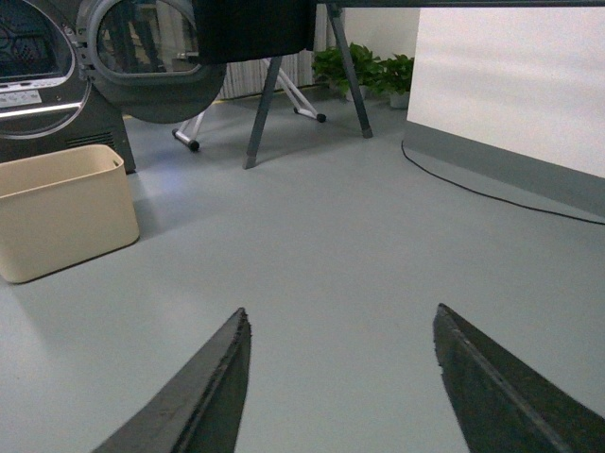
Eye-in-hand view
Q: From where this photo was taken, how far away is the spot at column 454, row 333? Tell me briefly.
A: About 8.6 centimeters.
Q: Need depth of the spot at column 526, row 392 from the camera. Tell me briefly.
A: About 6.7 centimeters from the camera.
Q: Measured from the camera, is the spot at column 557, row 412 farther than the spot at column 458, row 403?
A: No
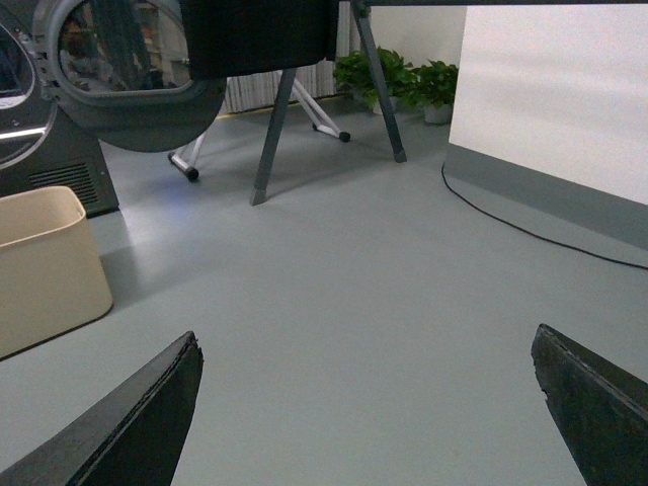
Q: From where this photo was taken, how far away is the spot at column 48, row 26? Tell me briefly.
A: About 105.5 centimeters.
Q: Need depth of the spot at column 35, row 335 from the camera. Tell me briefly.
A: About 85.2 centimeters from the camera.
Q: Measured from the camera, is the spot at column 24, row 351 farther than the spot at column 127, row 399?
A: Yes
